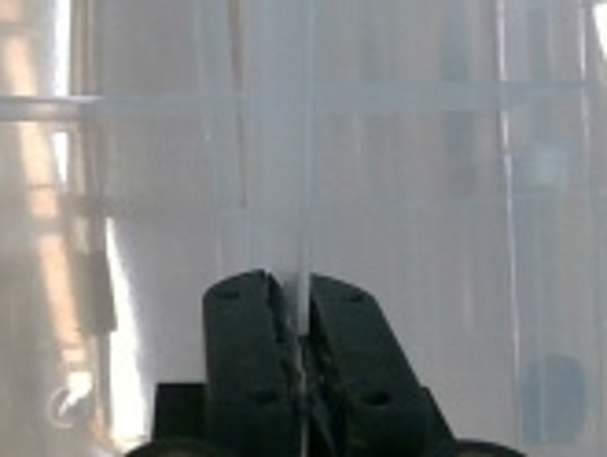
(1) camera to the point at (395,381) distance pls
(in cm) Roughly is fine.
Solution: ~8 cm
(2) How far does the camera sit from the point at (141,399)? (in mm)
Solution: ~295 mm
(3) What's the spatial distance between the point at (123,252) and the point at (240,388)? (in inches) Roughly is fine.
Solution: ~9 in
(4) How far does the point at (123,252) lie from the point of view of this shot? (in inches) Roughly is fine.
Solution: ~11 in
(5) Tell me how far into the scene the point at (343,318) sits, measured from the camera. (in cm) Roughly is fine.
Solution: ~10 cm
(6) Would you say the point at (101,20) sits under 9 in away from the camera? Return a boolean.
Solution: False
